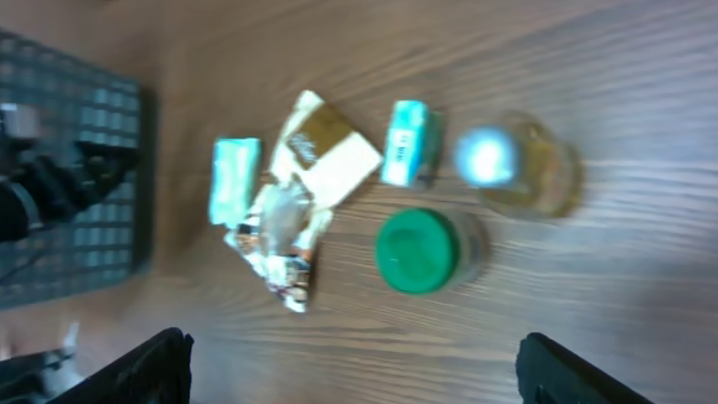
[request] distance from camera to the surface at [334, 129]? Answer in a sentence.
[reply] From where the picture was taken, the surface at [334, 129] is about 42.4 centimetres away.
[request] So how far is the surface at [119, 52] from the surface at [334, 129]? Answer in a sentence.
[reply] distance from the surface at [119, 52] to the surface at [334, 129] is roughly 66.2 centimetres
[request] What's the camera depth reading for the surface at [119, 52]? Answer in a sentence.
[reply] As far as I can tell, the surface at [119, 52] is 83.0 centimetres from the camera.
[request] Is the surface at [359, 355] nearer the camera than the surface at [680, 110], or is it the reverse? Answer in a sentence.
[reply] Of the surface at [359, 355] and the surface at [680, 110], the lower depth value goes to the surface at [680, 110].
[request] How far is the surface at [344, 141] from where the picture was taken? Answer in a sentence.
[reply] Relative to the camera, the surface at [344, 141] sits at a depth of 40.9 centimetres.
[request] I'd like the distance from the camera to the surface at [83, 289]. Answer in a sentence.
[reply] The surface at [83, 289] appears at a camera distance of 61.2 centimetres.
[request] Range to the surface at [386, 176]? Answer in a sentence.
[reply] The image puts the surface at [386, 176] at a depth of 35.9 centimetres.
